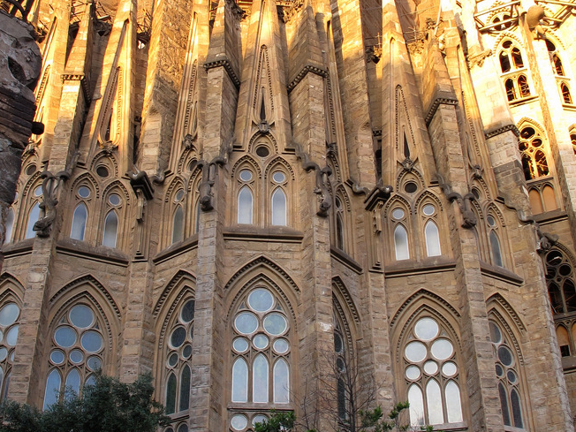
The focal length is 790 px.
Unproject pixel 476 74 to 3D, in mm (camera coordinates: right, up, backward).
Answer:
(6307, 4726, -26456)

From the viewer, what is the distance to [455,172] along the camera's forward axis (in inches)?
801

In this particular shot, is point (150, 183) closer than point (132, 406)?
No

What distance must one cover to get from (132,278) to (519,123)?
15391 mm

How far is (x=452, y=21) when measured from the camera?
2468 centimetres

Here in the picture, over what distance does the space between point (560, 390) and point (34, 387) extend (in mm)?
11581

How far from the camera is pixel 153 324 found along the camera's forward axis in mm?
17720

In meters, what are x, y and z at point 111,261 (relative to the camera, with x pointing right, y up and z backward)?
(-4.17, -1.09, -18.59)

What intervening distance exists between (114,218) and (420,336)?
7990 mm

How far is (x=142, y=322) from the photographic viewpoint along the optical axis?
17547 mm

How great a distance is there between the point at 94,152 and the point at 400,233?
813cm

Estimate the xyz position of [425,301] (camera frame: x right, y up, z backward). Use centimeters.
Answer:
(329, -205, -1890)

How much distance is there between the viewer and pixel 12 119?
20.1ft

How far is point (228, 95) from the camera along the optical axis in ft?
64.6

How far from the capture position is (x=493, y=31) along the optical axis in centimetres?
3024

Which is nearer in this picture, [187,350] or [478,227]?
[187,350]

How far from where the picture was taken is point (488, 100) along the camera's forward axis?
998 inches

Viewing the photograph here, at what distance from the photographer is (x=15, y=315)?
17.9 m

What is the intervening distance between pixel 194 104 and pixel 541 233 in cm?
1000

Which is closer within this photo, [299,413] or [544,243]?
[299,413]

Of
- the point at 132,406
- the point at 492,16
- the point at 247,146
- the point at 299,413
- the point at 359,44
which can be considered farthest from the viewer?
the point at 492,16

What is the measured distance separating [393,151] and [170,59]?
688 centimetres

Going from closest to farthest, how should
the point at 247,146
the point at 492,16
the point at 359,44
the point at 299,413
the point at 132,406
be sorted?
the point at 132,406, the point at 299,413, the point at 247,146, the point at 359,44, the point at 492,16
